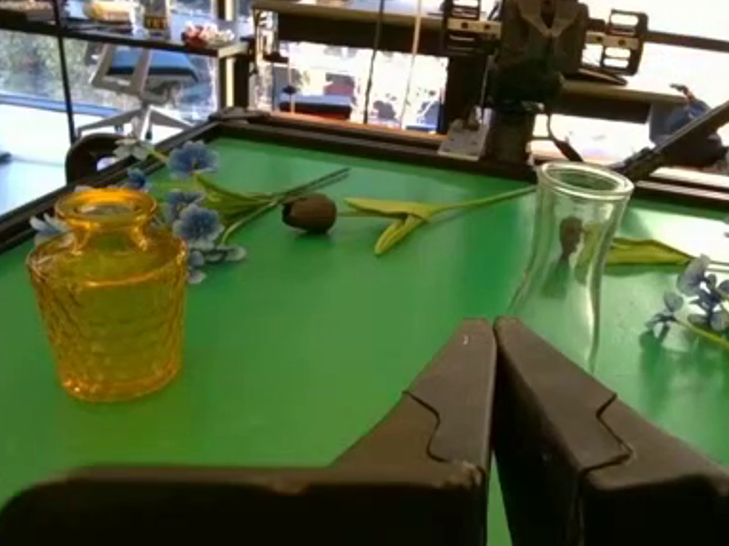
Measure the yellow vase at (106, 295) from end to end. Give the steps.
True span ≈ 10.8 cm
Edges: (106, 189), (106, 400)
Span in pixels = 400 − 189 = 211 px
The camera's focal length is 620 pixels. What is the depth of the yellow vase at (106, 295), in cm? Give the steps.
Distance = focal length × true span ÷ span in pixels = 620 × 10.8 ÷ 211 = 31.7 cm
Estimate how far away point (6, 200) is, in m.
2.456
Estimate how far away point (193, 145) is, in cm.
43.9
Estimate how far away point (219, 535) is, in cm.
3.6
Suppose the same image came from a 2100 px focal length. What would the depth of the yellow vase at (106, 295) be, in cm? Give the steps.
Distance = focal length × true span ÷ span in pixels = 2100 × 10.8 ÷ 211 = 107.5 cm
